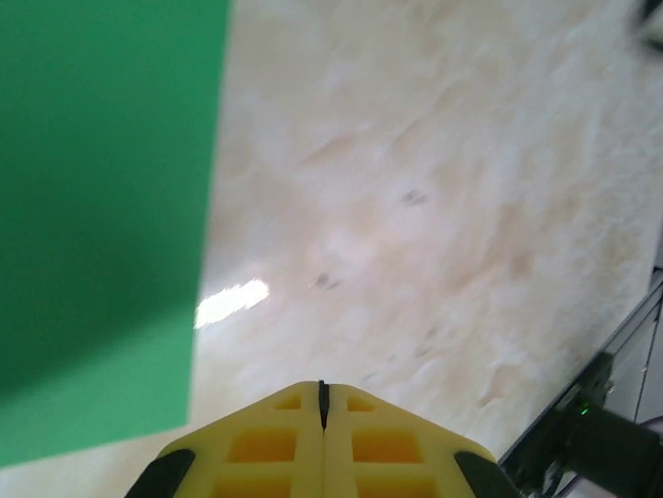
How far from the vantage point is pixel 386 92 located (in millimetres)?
149

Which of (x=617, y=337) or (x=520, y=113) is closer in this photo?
(x=520, y=113)

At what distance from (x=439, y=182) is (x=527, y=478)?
0.929 ft

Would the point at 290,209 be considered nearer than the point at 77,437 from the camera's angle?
No

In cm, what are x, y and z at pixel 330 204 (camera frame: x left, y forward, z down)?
(0.0, 14.4, -1.5)

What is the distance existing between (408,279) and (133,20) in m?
0.136

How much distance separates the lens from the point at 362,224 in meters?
0.157

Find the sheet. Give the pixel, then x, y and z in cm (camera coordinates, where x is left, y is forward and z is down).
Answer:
(94,207), at (5.5, 9.6, -1.0)

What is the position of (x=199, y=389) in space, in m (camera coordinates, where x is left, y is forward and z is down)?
(0.040, 0.125, 0.043)

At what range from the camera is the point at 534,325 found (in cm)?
29.2

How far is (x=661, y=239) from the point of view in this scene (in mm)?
495

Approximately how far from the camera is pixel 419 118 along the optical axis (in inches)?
6.47

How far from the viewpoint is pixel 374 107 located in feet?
0.483

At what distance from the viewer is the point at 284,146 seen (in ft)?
0.415

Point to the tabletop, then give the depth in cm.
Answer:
[435,207], 18.4 cm

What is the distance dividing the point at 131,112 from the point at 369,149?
0.265ft

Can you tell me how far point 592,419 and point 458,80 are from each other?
1.082ft

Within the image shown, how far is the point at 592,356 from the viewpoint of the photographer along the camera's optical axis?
412 mm

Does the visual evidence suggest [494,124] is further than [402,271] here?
Yes
